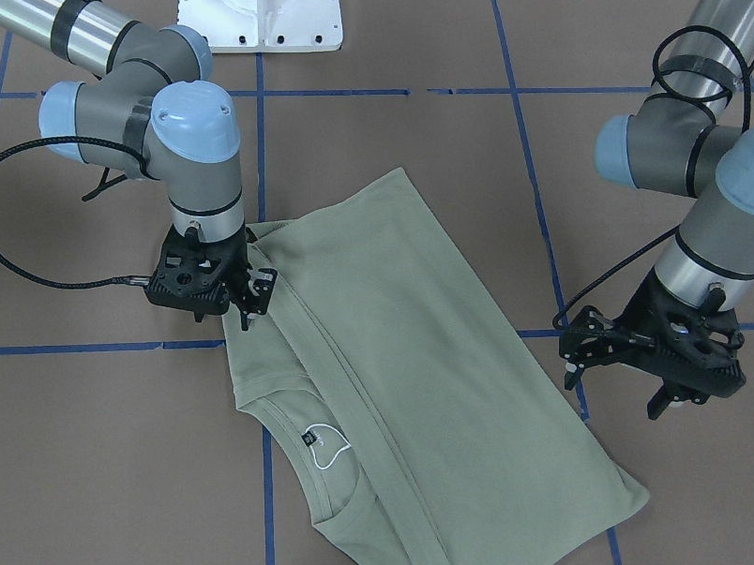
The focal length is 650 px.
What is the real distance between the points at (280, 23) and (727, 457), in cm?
87.2
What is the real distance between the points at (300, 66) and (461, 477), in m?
0.647
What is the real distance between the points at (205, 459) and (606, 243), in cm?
62.2
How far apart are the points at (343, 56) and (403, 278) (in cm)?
39.4
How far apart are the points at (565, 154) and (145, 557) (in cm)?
79.5
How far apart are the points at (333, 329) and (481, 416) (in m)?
0.211
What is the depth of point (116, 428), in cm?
78.2
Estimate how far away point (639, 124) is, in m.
0.680
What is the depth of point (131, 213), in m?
0.904
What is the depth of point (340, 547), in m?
0.733
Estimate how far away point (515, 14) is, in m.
1.093
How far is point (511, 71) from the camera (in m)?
1.045
